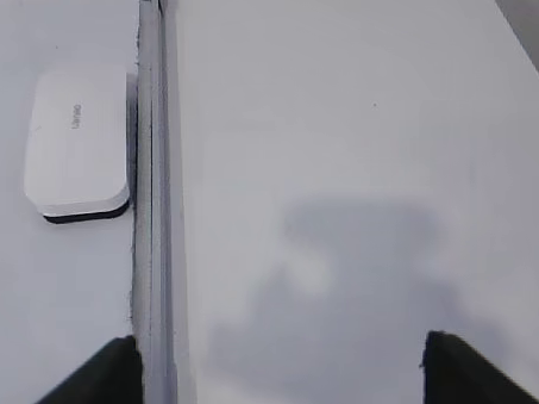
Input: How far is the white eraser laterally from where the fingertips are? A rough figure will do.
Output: Measured sideways from the fingers, the position of the white eraser is 13 centimeters to the left.
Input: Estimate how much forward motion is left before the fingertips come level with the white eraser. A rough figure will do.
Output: The axial distance from the jaws to the white eraser is 27 centimeters.
